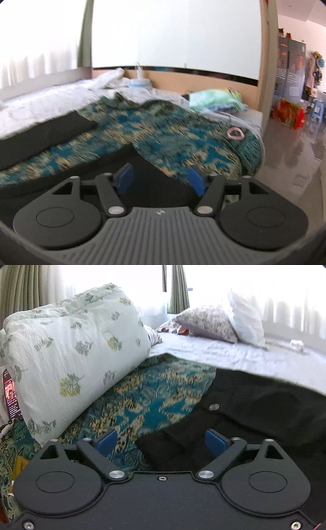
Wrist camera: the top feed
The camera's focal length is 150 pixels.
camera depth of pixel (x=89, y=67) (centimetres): 146.9
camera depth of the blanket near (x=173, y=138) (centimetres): 33.1
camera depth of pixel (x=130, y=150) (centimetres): 29.5
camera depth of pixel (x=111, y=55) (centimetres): 112.9
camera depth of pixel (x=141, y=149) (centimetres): 29.9
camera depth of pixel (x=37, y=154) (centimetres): 26.9
